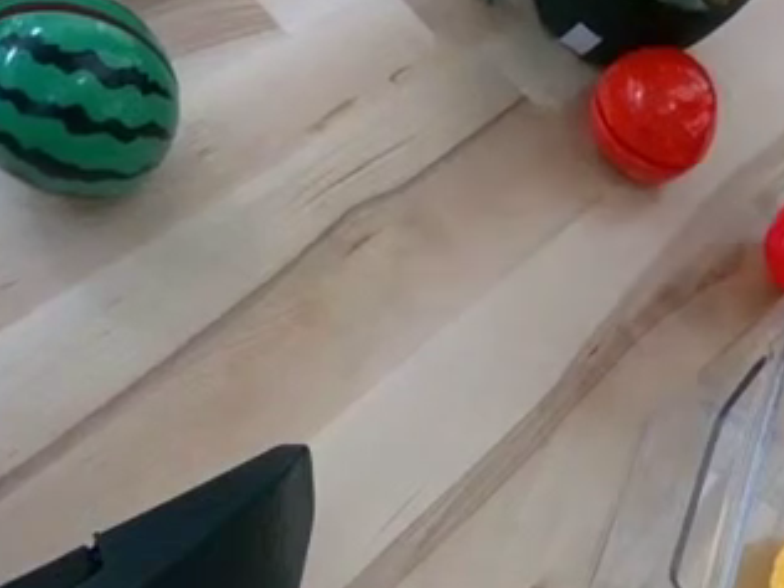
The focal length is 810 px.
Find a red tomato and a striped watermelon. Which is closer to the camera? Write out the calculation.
Red tomato: at (656, 110), depth ≈ 32.2 cm
Striped watermelon: at (68, 90), depth ≈ 22.7 cm
Depths: 22.7 < 32.2
Closer to the camera: striped watermelon
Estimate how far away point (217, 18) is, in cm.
31.4
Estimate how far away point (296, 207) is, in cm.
29.8
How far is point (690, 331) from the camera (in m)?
0.34
